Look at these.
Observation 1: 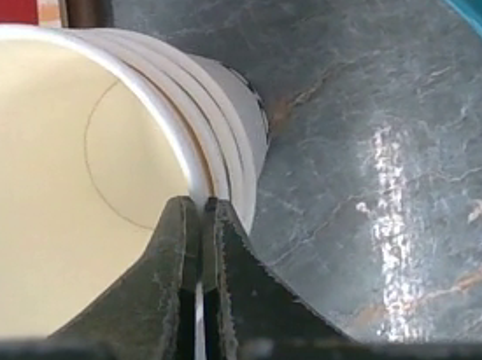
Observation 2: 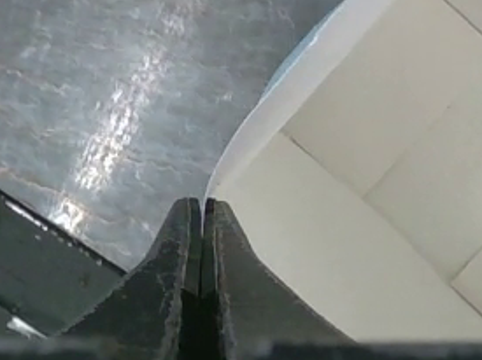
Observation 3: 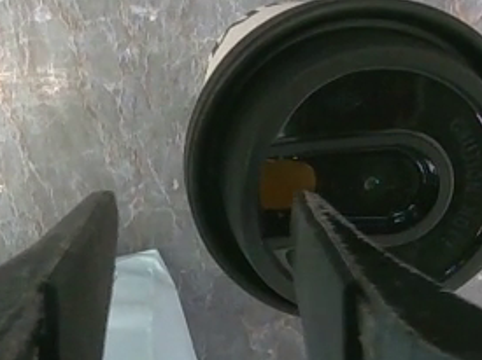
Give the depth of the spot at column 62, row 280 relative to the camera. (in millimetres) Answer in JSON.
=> {"estimate_mm": 101}
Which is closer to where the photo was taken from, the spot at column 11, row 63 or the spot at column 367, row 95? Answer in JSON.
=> {"estimate": "spot at column 367, row 95"}
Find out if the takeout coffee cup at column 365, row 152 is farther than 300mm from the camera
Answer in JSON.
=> {"estimate": false}
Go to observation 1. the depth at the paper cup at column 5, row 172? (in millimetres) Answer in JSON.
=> {"estimate_mm": 195}
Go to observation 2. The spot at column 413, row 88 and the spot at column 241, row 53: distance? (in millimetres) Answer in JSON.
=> {"estimate_mm": 100}
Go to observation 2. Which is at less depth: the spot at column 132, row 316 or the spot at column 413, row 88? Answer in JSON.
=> {"estimate": "spot at column 132, row 316"}
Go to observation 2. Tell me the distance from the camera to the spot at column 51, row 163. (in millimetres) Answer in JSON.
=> {"estimate_mm": 421}
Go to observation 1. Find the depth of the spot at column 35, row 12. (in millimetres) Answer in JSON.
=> {"estimate_mm": 298}
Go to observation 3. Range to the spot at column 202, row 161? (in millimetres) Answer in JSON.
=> {"estimate_mm": 169}
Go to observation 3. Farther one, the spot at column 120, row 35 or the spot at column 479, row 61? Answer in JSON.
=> {"estimate": "spot at column 120, row 35"}
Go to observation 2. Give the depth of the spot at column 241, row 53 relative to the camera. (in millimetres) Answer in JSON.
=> {"estimate_mm": 394}
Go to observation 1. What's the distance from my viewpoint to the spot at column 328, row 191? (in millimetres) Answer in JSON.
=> {"estimate_mm": 307}
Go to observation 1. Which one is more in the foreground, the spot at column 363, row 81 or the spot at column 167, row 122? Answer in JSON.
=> {"estimate": "spot at column 167, row 122"}
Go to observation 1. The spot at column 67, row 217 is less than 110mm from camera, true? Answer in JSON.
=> {"estimate": false}
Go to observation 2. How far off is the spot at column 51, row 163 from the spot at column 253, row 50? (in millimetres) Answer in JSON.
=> {"estimate_mm": 143}
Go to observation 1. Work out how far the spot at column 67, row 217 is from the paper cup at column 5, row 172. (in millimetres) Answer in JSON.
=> {"estimate_mm": 26}
